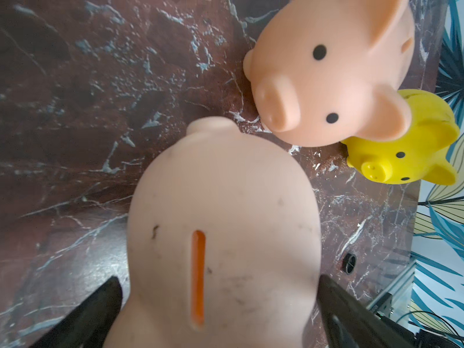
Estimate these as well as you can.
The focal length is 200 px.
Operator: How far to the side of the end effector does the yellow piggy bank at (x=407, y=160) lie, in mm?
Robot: 212 mm to the right
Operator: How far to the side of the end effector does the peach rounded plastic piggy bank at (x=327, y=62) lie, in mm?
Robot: 62 mm to the right
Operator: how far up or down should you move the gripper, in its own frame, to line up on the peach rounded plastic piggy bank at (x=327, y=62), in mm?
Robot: 91 mm up
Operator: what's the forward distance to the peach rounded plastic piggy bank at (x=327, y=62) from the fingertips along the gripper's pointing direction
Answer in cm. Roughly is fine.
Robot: roughly 6 cm
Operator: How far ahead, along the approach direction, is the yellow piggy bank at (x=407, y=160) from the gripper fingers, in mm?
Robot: roughly 138 mm
